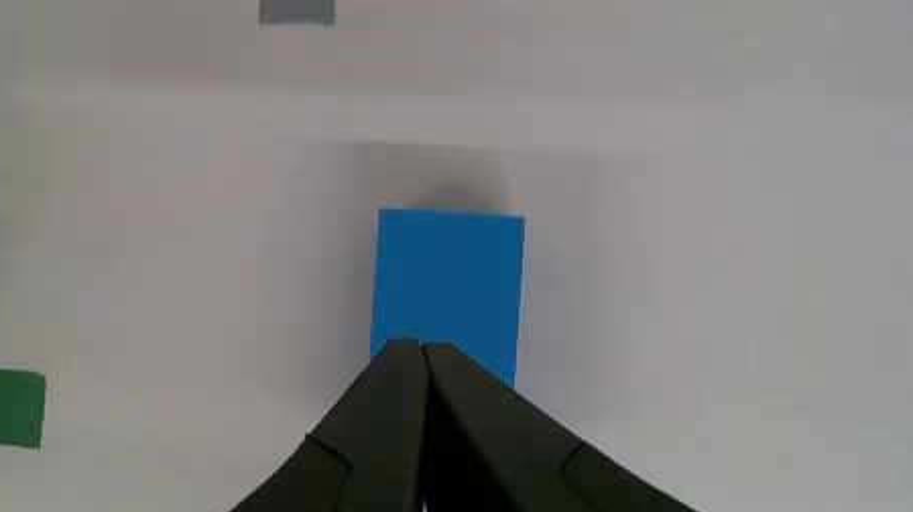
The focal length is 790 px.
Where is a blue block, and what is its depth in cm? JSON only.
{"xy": [448, 281], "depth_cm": 21.4}
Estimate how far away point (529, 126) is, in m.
0.25
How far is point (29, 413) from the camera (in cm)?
26.8
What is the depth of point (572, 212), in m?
0.25
